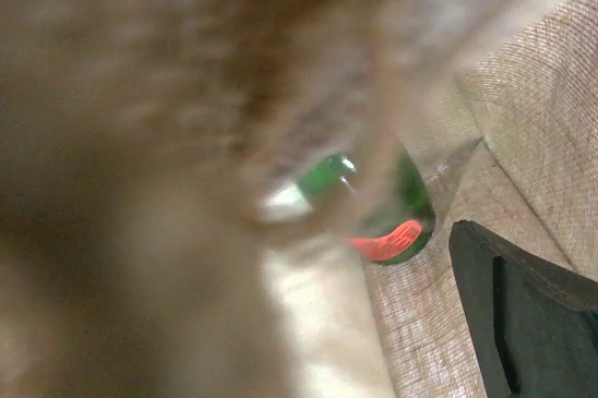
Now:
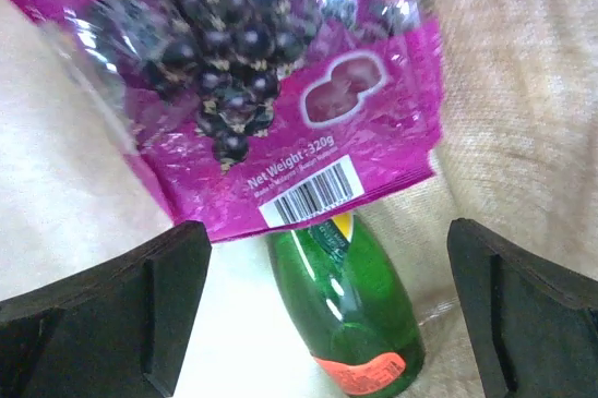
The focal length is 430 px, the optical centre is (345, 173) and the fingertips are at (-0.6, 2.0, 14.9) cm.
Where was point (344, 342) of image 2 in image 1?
[370, 222]
